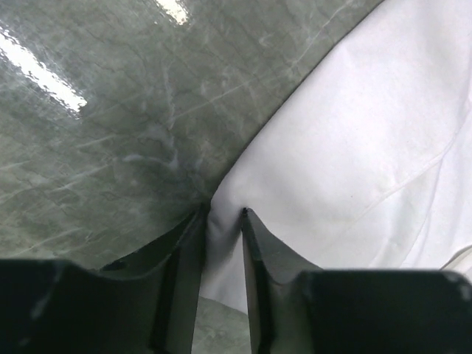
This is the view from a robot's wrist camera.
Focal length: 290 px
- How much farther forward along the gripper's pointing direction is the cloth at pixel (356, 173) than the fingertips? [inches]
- roughly 1.2 in
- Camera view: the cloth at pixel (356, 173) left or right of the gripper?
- right
